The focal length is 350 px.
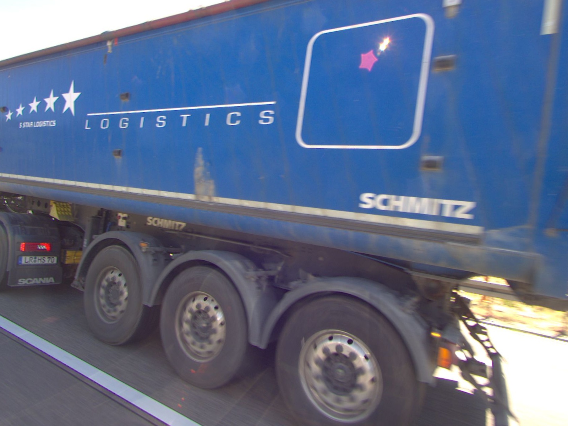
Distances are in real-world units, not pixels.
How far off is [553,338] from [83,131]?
29.1 ft

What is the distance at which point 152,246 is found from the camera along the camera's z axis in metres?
4.14

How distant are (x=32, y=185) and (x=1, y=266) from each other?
1316mm

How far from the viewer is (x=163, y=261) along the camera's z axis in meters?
3.75

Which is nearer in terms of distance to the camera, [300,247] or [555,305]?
[555,305]

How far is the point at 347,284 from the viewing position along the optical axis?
2.93 meters

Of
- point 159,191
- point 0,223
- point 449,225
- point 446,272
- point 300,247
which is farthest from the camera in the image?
point 0,223

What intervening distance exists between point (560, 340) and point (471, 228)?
6.98 metres

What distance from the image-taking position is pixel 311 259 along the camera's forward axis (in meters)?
3.03

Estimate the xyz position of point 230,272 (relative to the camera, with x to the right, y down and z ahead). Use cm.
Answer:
(-51, 55, 331)

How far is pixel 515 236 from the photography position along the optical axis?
6.20 feet

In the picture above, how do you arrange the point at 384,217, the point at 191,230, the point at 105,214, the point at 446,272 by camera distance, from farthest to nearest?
the point at 105,214, the point at 191,230, the point at 446,272, the point at 384,217

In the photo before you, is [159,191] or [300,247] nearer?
[300,247]

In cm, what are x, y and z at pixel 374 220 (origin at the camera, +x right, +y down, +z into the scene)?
(57, 5, 224)

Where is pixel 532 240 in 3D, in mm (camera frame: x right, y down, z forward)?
(1290, 141, 1844)

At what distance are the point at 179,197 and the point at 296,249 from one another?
118cm

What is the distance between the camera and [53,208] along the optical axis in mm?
5853

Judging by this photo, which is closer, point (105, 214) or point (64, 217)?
point (105, 214)

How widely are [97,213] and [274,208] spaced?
3097mm

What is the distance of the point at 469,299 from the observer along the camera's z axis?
2.47 meters

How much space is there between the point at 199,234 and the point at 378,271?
6.46ft

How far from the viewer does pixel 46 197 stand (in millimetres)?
4514

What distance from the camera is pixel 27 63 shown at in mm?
5435
